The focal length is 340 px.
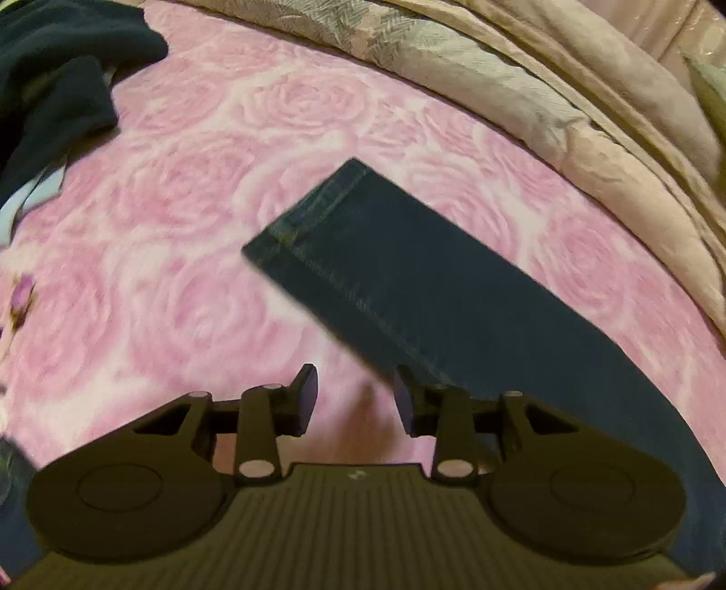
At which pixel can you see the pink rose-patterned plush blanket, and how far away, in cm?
[182, 204], 23.5 cm

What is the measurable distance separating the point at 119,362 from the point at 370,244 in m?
0.20

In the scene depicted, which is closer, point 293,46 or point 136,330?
point 136,330

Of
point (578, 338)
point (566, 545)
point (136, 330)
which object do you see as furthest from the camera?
point (578, 338)

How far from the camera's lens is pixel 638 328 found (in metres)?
0.27

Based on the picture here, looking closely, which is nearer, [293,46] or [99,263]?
[99,263]

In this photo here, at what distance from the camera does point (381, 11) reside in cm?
28.9

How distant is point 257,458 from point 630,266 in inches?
16.99

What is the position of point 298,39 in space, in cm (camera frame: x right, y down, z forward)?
(-8.3, -35.8, 37.0)

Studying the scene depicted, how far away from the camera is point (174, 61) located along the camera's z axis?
315 millimetres

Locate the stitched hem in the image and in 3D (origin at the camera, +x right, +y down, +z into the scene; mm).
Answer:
(313,213), at (-33, -61, 248)

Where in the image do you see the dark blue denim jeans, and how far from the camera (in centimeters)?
(409, 272), 24.1 centimeters

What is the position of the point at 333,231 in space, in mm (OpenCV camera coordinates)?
(-18, -47, 244)

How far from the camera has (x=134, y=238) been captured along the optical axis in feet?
0.71

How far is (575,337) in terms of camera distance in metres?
0.25

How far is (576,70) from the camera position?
0.26 meters

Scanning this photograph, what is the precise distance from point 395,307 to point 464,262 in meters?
0.07

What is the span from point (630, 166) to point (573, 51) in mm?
148

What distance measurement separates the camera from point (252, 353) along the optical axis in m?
0.20

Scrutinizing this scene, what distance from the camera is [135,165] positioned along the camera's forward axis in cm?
24.2
